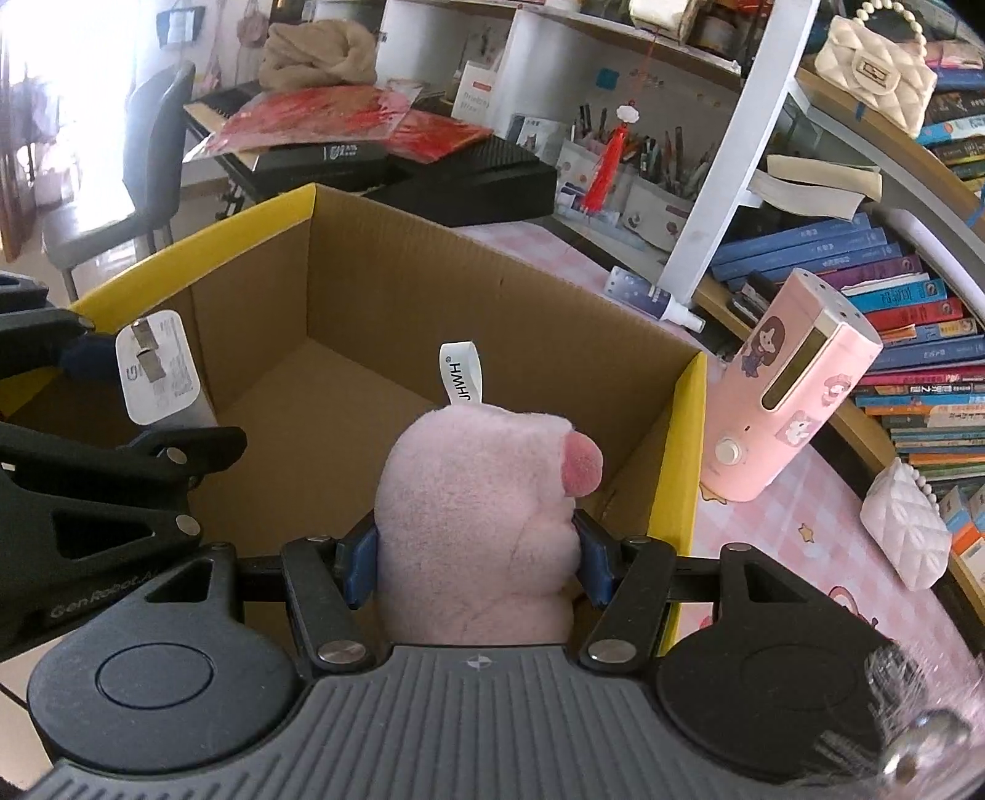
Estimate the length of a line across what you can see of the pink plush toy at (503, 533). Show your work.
True size ≈ 5.4 cm
Edge pixels: (374, 512), (579, 546)
Size in pixels = sqrt((579 - 374)^2 + (546 - 512)^2) = 208 px
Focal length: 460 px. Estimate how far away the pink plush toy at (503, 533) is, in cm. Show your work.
Distance from the camera = focal length * true size / size in pixels = 460 * 5.4 / 208 = 11.9 cm
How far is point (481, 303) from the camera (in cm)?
23.4
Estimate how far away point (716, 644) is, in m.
0.054
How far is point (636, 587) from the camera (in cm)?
7.4
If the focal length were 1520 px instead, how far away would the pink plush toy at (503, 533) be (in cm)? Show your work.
Distance from the camera = focal length * true size / size in pixels = 1520 * 5.4 / 208 = 39.5 cm
